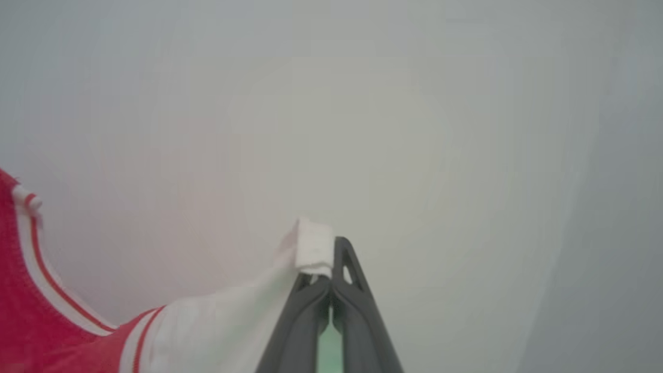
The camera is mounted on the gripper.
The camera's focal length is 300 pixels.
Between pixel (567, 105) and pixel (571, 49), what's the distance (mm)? Just about 66 mm.
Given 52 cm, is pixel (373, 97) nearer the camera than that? yes
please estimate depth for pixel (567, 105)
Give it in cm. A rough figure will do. Estimated at 33 cm.
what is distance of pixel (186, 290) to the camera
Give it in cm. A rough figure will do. It's roughly 25 cm from the lens.
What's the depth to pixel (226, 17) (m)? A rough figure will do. Looks like 0.35 m.
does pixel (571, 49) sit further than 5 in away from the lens yes
